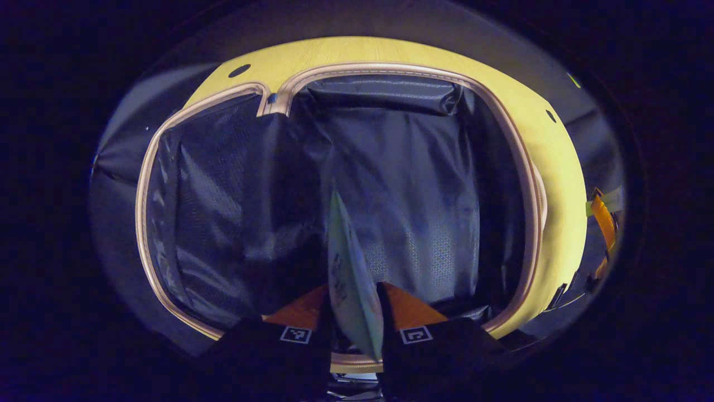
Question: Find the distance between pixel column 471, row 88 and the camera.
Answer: about 131 millimetres

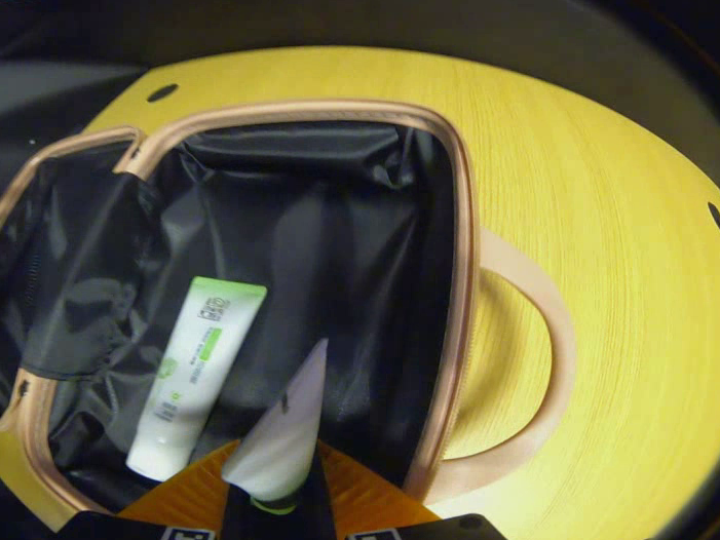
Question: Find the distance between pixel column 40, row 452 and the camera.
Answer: about 90 millimetres

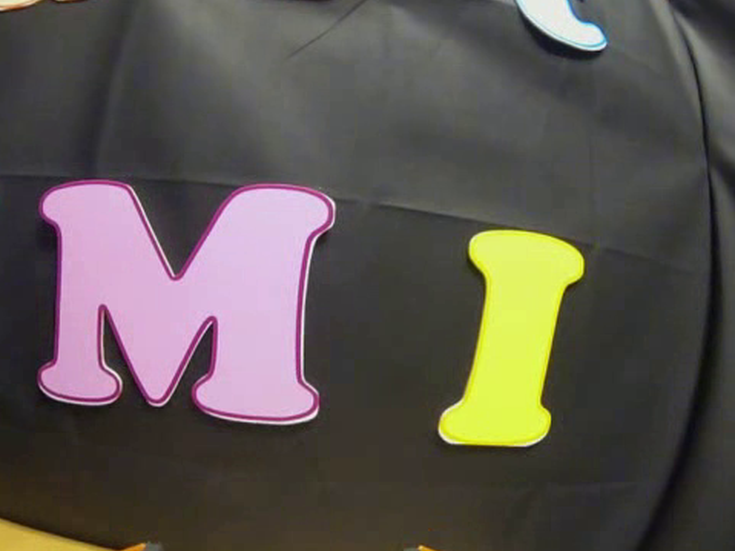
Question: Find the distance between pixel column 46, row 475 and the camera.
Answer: about 515 millimetres

